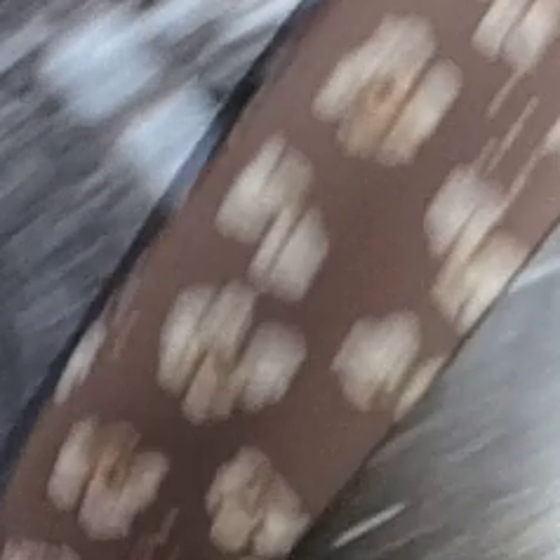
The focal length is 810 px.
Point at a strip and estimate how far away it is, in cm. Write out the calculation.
Pixel: (478, 60)
Endpoints: (253, 103), (500, 291)
Size in the image = sqrt((500 - 253)^2 + (291 - 103)^2) = 310 px
Actual size: about 3.1 cm
Distance from the camera = focal length * actual size / size in the image = 810 * 3.1 / 310 = 8.1 cm
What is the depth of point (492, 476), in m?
0.089
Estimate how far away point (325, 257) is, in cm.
8.1
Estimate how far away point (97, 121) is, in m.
0.083
